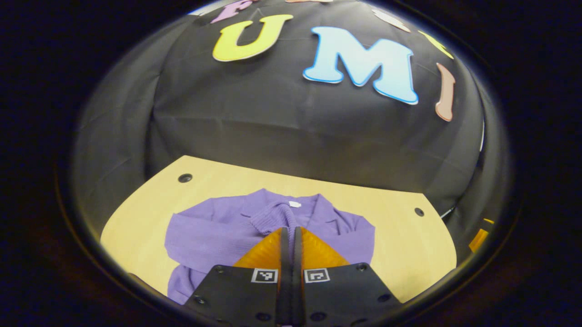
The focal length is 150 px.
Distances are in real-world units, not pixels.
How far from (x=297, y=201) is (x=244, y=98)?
1.454ft

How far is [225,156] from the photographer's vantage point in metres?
0.595

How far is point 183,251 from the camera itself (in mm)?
167

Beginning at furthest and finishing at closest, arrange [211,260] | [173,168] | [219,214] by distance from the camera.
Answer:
1. [173,168]
2. [219,214]
3. [211,260]

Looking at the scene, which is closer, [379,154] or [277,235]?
[277,235]

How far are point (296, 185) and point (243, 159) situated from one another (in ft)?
0.845

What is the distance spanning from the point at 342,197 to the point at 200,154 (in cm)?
67.3

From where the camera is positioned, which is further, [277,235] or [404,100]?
[404,100]

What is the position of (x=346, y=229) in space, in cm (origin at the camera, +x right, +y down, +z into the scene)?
(13.5, 17.0, 30.1)

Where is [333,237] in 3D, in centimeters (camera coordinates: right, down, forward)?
(9.2, 17.3, 27.2)

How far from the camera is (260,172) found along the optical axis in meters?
0.532

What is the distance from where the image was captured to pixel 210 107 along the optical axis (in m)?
0.498

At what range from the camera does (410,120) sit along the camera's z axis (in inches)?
14.06

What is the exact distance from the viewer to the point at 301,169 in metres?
0.553

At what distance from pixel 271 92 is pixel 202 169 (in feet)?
1.358

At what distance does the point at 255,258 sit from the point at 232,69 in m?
0.637

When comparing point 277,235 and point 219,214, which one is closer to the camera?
point 277,235

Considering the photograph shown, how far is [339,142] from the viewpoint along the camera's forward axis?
468mm

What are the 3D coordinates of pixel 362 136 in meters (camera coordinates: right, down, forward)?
(0.243, -0.116, 0.439)

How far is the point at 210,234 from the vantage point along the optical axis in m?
0.233

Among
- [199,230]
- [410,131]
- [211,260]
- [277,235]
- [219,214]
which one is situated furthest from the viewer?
[410,131]

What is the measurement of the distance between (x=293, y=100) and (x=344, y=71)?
214mm

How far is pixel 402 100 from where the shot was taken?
33.5 centimetres
